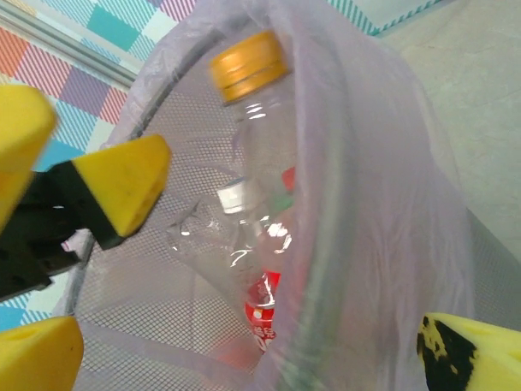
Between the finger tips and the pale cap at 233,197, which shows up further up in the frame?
In the frame, the pale cap at 233,197 appears further up.
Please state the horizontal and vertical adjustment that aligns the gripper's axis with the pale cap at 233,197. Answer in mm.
The gripper should go 11 millimetres left and 48 millimetres down.
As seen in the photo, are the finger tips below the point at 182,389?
No.
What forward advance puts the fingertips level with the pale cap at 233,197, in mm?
About 193 millimetres.
